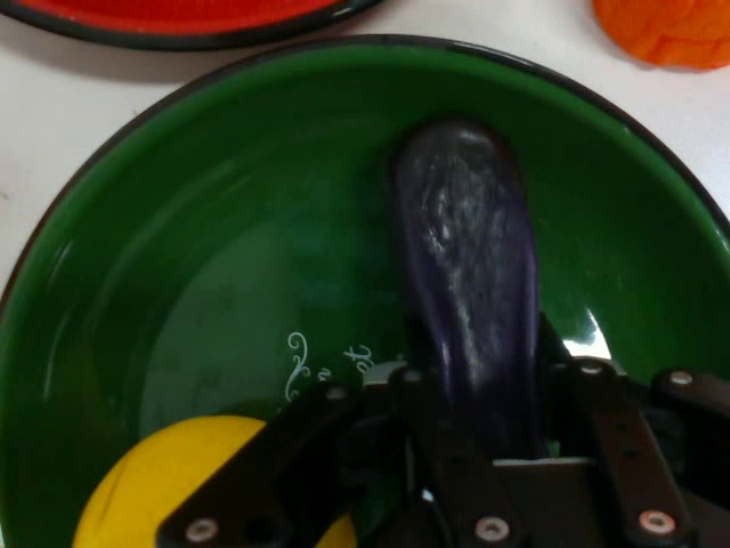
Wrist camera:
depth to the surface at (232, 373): 0.221 m
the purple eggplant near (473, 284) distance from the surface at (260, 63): 0.087 m
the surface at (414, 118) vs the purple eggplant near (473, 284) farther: The surface at (414, 118)
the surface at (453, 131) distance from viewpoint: 0.181 m
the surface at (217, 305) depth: 0.221 m
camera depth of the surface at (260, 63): 0.195 m
